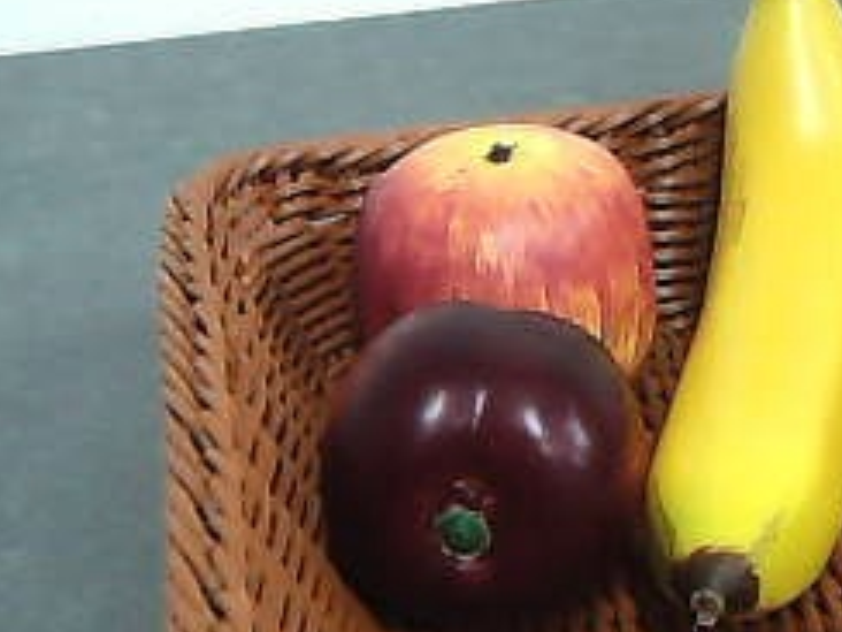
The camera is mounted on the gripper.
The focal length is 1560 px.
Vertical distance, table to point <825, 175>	6.8 cm.
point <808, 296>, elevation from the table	5.5 cm.
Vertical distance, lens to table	21.1 cm.
